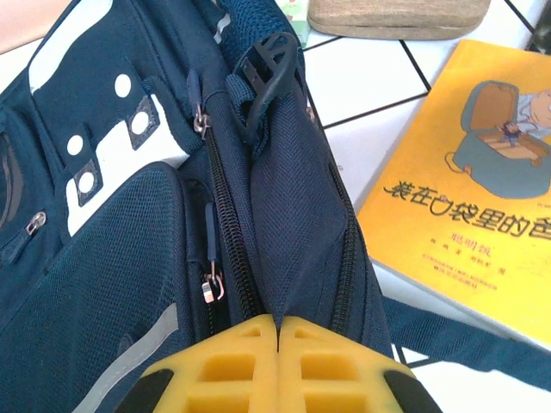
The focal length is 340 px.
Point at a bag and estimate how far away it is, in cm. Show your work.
Location: (383, 19)
Endpoints: (308, 20), (481, 20)
Size in pixels = 481 - 308 = 173 px
Real size ≈ 15.2 cm
Distance = focal length · real size / size in pixels = 340 · 15.2 / 173 = 29.9 cm
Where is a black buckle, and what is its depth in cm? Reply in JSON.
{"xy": [267, 66], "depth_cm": 12.8}
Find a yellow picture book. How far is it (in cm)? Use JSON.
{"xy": [454, 217], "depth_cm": 23.5}
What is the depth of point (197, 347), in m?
0.074
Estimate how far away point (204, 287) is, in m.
0.128
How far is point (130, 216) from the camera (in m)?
0.169
